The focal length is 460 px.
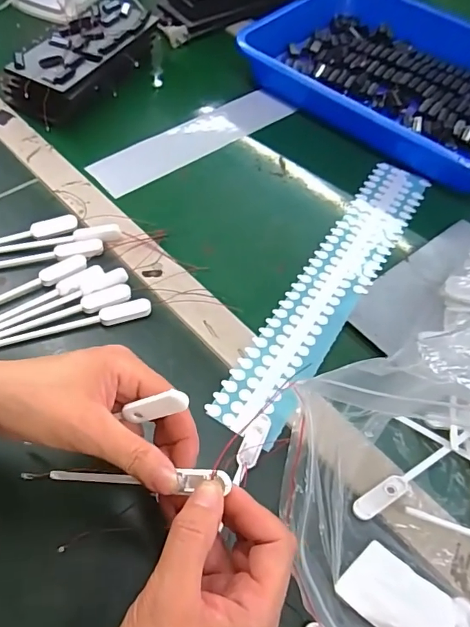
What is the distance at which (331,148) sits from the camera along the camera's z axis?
593 millimetres

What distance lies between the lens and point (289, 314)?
429 mm

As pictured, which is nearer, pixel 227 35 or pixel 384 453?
pixel 384 453

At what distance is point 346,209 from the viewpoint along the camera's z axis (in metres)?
0.529

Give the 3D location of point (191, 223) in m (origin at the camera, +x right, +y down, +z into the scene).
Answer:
(-0.049, -0.085, 0.474)

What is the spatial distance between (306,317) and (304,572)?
218 mm

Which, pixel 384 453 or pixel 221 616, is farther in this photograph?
pixel 384 453

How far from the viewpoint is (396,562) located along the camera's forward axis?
0.305 m

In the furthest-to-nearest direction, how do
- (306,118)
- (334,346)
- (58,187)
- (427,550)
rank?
1. (306,118)
2. (58,187)
3. (334,346)
4. (427,550)

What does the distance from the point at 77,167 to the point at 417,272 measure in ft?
1.204

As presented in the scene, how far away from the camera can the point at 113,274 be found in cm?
40.6

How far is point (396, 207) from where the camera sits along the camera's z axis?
547mm

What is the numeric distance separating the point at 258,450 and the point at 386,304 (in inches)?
7.74

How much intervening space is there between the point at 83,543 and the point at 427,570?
0.229m

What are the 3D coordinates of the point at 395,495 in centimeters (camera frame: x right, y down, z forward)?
(11.1, 13.4, 33.9)

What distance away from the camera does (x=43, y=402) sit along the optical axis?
0.755 feet

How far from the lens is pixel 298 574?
26.9cm

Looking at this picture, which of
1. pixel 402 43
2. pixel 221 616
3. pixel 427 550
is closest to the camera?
pixel 221 616

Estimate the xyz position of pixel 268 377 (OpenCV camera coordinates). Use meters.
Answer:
(0.023, 0.057, 0.383)

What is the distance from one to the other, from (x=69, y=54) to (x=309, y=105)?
0.287m

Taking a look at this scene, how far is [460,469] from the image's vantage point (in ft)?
1.201

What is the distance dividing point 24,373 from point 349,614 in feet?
0.796

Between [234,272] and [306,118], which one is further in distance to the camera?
[306,118]
